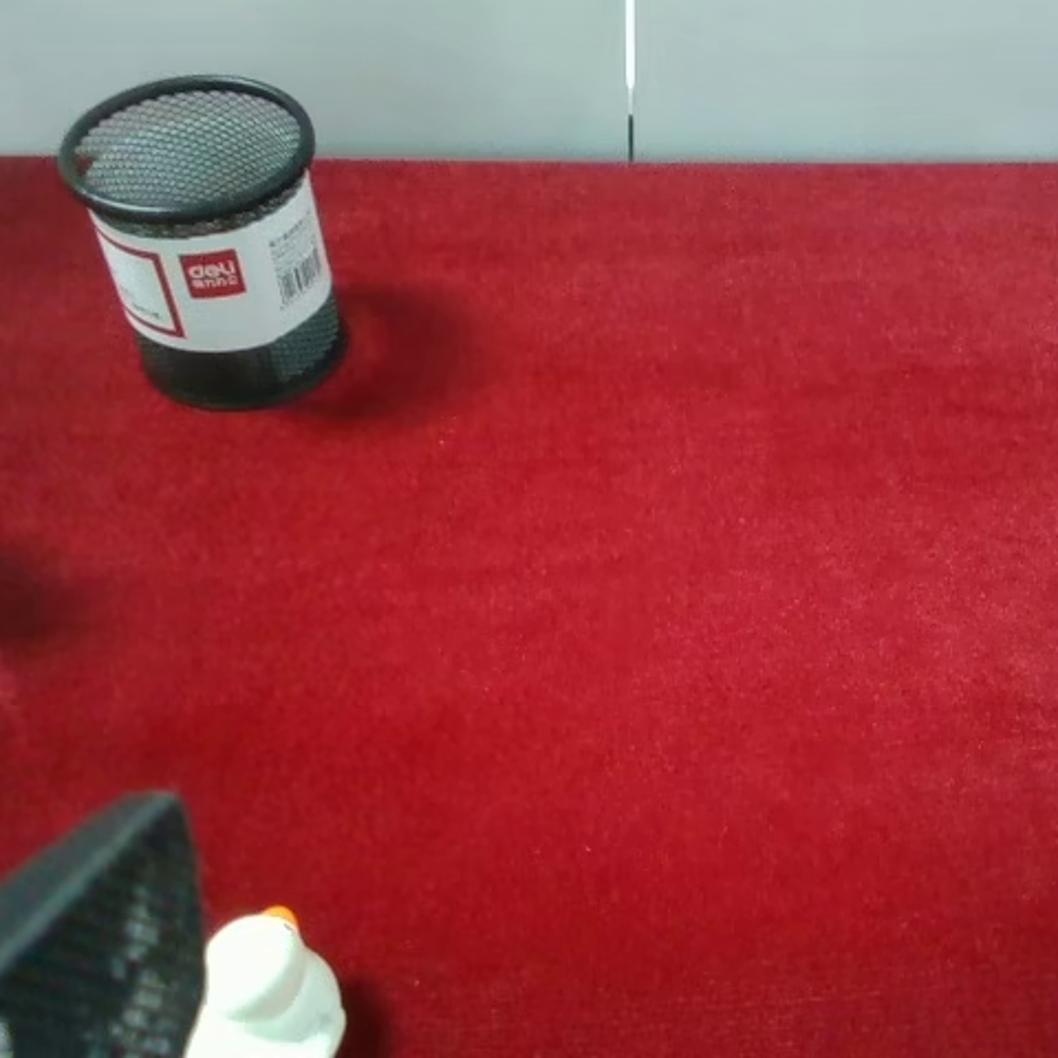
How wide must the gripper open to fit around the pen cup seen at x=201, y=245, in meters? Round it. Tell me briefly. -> The pen cup seen at x=201, y=245 has a width of 0.08 m.
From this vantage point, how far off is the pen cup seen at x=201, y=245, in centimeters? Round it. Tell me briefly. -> In camera coordinates, the pen cup seen at x=201, y=245 has a depth of 48 cm.
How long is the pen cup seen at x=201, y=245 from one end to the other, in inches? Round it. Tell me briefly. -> At its longest, the pen cup seen at x=201, y=245 measures roughly 5 in.
